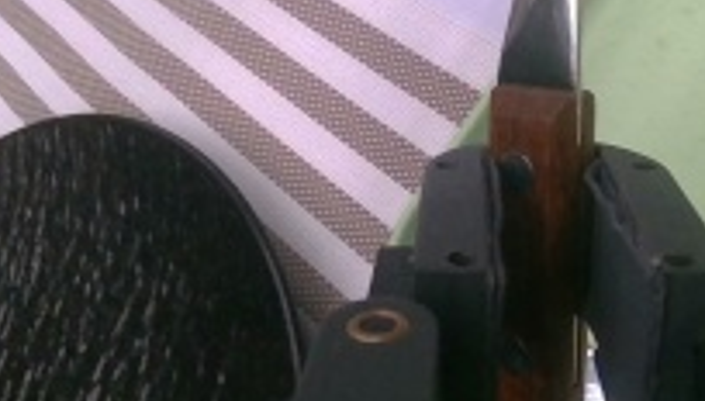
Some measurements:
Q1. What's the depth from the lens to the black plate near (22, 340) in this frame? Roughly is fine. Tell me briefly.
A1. It's 26 cm away.

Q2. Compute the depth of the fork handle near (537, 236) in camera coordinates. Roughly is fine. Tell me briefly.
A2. I'd estimate 10 cm.

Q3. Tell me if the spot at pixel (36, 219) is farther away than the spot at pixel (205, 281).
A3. yes

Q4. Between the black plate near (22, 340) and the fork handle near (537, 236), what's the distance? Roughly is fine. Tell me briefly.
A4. I'd say 21 cm.

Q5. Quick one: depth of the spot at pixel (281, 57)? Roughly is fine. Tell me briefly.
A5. The camera is 25 cm from the spot at pixel (281, 57).

